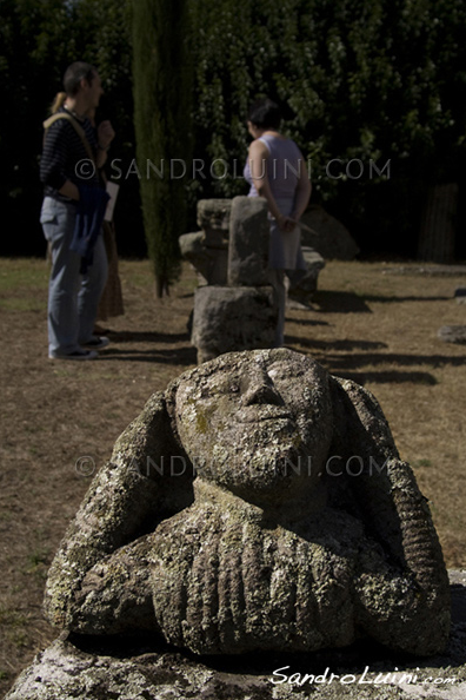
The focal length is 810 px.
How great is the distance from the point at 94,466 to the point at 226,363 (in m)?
2.39

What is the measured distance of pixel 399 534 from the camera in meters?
2.17

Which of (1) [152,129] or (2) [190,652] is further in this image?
(1) [152,129]

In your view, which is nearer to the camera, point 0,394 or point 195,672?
point 195,672

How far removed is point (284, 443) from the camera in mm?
2080

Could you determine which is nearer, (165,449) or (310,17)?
(165,449)

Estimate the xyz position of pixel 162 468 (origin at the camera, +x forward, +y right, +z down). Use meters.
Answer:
(2.35, -0.20, 0.34)

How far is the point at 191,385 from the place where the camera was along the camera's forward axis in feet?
7.55

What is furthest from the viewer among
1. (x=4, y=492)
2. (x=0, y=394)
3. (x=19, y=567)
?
(x=0, y=394)

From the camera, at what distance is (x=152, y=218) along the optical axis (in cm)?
984

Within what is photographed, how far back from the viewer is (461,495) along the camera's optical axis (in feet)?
13.9

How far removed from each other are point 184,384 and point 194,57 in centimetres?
1234

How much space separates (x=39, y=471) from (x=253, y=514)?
2538 mm

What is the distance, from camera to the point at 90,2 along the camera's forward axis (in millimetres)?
13172

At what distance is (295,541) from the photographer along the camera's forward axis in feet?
6.86

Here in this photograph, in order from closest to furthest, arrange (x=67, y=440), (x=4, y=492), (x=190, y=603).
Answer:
1. (x=190, y=603)
2. (x=4, y=492)
3. (x=67, y=440)

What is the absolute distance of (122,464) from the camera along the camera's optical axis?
2309mm

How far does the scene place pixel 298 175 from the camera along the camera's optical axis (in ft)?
20.1

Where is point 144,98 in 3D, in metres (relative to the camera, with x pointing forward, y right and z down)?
(9.66, -1.06, -3.00)

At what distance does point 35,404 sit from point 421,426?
261cm

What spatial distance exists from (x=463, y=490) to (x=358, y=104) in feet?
32.9

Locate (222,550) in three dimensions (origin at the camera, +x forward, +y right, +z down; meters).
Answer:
(2.08, -0.03, 0.52)

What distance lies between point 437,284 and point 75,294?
23.3 feet
